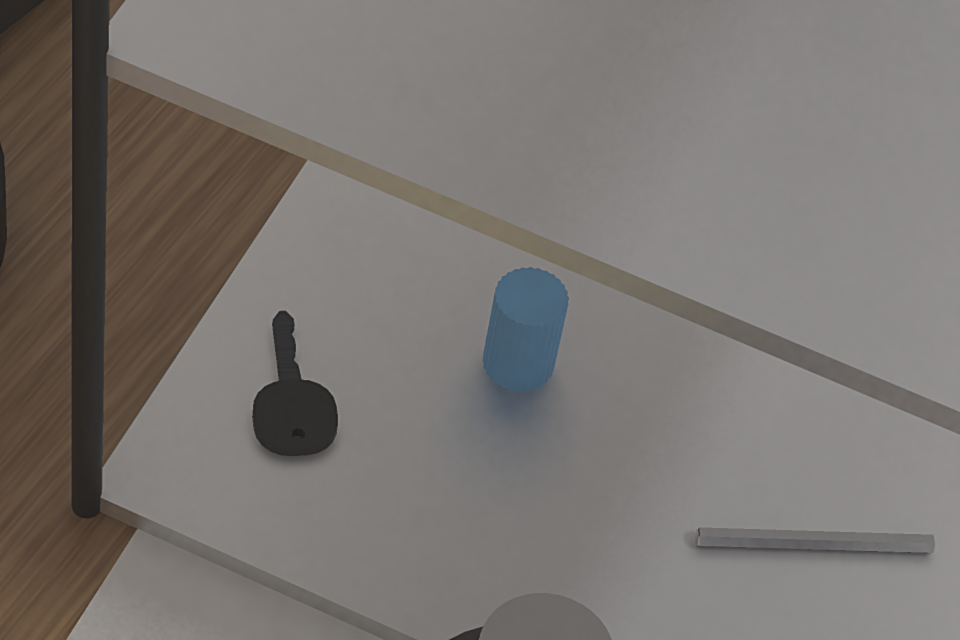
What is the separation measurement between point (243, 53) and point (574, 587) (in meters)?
0.204

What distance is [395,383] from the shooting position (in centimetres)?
81.8

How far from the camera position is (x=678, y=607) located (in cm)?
78.3

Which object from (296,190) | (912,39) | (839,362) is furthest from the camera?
(296,190)

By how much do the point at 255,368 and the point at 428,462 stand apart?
5.7 centimetres

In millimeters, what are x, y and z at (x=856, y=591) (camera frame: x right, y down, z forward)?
(103, 74, 792)

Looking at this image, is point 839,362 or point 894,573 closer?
point 839,362

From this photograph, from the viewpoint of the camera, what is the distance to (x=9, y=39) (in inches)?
35.06

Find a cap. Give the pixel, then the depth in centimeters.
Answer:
(525,329), 79.8 centimeters

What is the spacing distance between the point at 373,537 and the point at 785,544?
11.3 centimetres

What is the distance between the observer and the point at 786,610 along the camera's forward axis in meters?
0.786

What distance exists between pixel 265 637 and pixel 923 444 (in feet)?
0.646

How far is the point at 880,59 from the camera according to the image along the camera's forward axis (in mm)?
669

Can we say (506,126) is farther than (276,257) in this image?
No

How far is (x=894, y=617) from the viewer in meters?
0.789

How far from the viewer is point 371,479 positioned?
797 millimetres

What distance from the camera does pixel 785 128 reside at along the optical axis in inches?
25.71

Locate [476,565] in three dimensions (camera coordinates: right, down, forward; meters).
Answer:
(-0.001, 0.066, 0.784)
